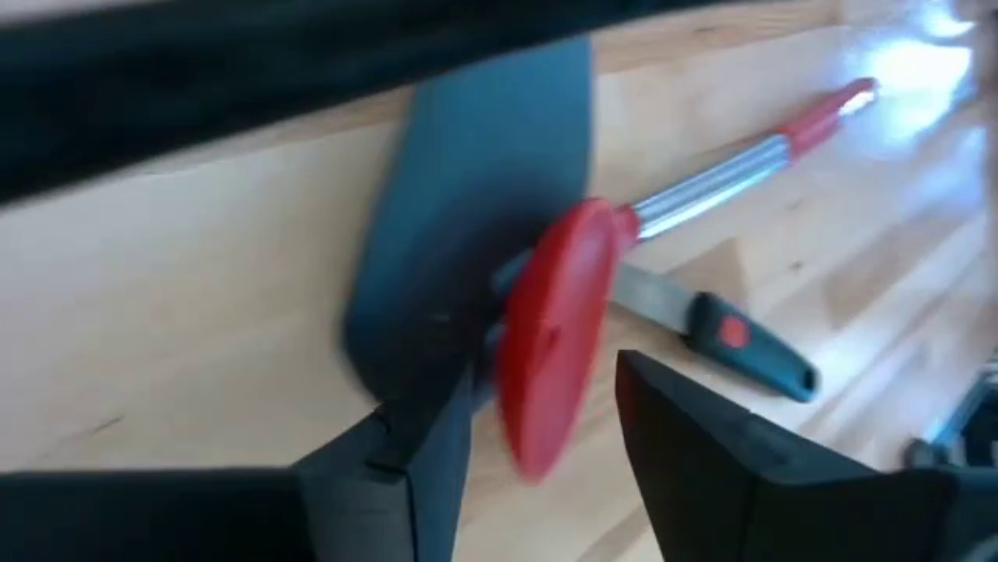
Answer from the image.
Operator: Is the matte grey spatula at pixel (470, 236) or the glossy red slotted spoon at pixel (549, 345) nearer my end effector?
Robot: The glossy red slotted spoon.
